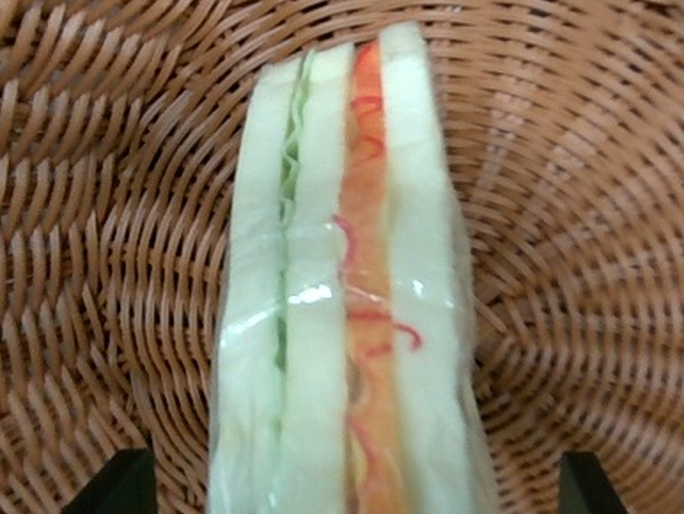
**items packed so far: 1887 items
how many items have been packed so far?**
1887 items have been packed so far.

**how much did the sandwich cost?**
i can't tell the price from the photo.

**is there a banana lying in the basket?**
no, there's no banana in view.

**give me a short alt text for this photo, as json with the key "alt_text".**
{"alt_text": "a plastic-wrapped sandwich with green and orange fillings in a brown wicker basket"}

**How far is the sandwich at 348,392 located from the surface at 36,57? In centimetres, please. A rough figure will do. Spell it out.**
twelve centimetres

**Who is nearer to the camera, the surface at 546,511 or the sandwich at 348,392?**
the sandwich at 348,392

